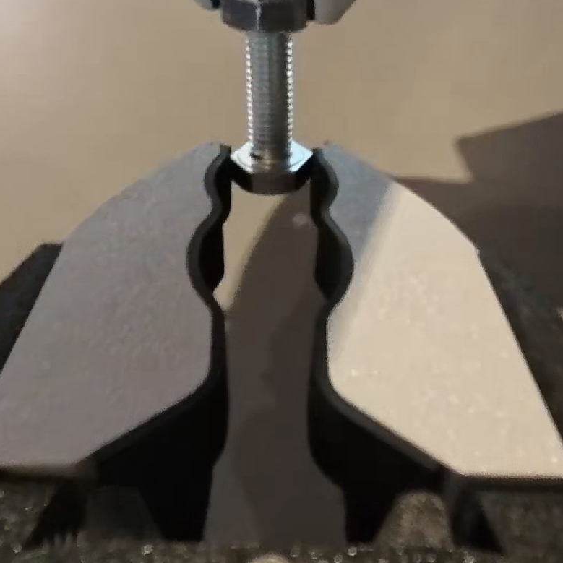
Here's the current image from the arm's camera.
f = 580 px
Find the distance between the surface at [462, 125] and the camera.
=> 28.5 cm
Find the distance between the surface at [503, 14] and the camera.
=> 33.7 cm
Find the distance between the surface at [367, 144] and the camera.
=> 28.0 cm
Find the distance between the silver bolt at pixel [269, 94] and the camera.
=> 11.4 cm
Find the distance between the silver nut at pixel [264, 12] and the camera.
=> 9.9 cm
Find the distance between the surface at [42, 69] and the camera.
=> 32.7 cm
